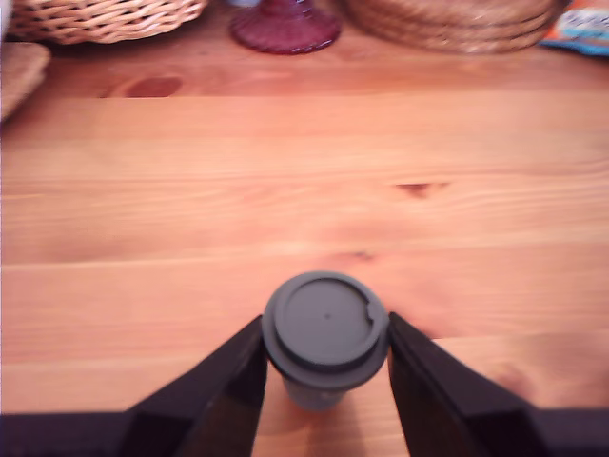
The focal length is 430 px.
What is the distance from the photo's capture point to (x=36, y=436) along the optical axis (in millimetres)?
55

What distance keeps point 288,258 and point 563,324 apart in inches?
4.61

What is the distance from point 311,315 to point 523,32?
33.0 cm

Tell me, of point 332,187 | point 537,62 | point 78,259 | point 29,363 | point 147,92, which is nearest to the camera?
point 29,363

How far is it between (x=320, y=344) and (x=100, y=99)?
24.9 centimetres

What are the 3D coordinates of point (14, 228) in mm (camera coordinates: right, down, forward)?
(-138, 0, 203)

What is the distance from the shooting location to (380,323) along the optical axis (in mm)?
111

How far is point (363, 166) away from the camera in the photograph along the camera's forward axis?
0.792 feet

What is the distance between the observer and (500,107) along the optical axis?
287 millimetres

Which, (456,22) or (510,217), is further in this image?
(456,22)

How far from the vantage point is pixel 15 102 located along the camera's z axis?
0.255 meters

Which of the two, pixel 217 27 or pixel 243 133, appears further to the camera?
pixel 217 27

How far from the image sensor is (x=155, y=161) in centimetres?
23.9

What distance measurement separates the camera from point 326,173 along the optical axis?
236 mm

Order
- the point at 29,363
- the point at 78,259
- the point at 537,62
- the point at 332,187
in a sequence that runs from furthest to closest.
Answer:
1. the point at 537,62
2. the point at 332,187
3. the point at 78,259
4. the point at 29,363

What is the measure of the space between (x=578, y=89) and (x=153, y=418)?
0.345m

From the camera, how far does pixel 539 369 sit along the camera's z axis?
162 mm

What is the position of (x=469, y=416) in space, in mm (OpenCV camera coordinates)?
(28, 33, 75)

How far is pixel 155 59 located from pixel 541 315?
0.298 m

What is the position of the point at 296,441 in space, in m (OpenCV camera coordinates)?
(-0.004, 0.071, 0.143)

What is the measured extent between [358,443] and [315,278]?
0.063 m

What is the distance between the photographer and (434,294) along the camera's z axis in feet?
0.604
